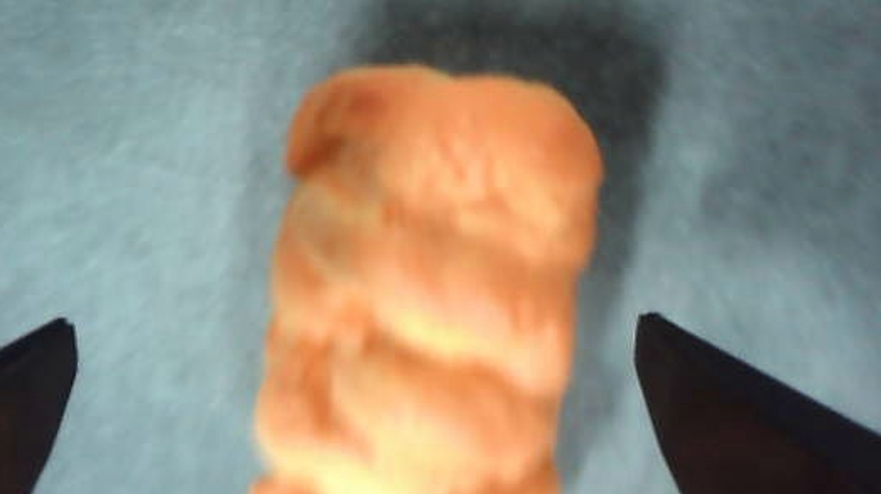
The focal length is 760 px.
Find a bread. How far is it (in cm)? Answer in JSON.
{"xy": [436, 236], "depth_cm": 11.6}
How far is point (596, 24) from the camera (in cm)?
14.7
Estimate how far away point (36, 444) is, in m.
0.110
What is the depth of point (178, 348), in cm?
18.2
